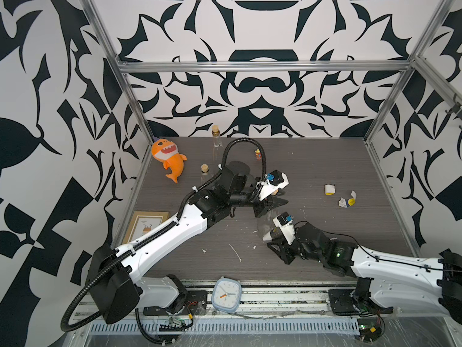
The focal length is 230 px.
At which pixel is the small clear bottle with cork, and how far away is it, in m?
(205, 168), 0.765 m
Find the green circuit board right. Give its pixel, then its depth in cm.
(370, 329), 71.9 cm
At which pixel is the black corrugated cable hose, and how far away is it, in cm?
(156, 234), 45.3 cm
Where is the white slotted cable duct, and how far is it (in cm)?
(315, 326), 72.1 cm
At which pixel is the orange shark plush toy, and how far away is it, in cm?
(171, 159), 106.1 cm
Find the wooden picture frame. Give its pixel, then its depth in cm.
(141, 221), 92.3 cm
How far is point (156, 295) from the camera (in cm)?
55.1
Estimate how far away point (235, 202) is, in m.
0.598
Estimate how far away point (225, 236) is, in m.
0.910
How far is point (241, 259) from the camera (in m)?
0.846
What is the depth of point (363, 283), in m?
0.675
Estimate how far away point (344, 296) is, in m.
0.763
